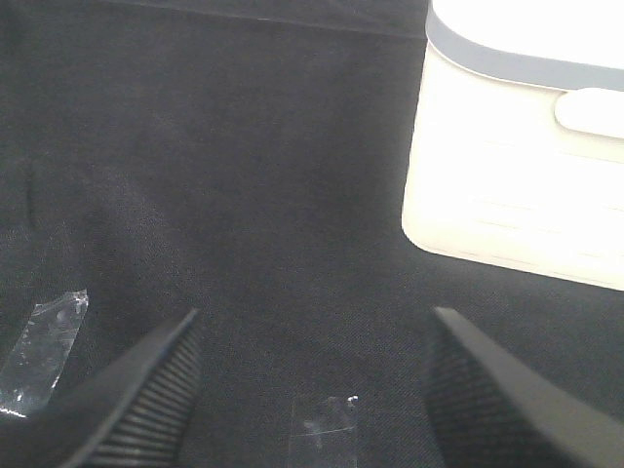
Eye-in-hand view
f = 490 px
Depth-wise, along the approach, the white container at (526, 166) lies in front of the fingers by 207mm.
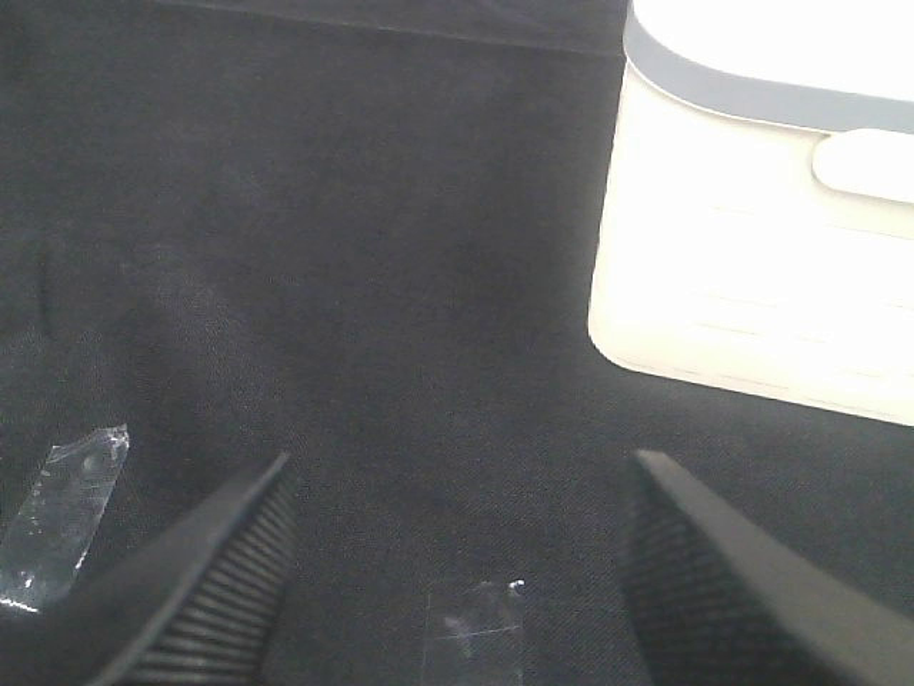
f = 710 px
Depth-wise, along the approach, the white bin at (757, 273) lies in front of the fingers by 218mm.
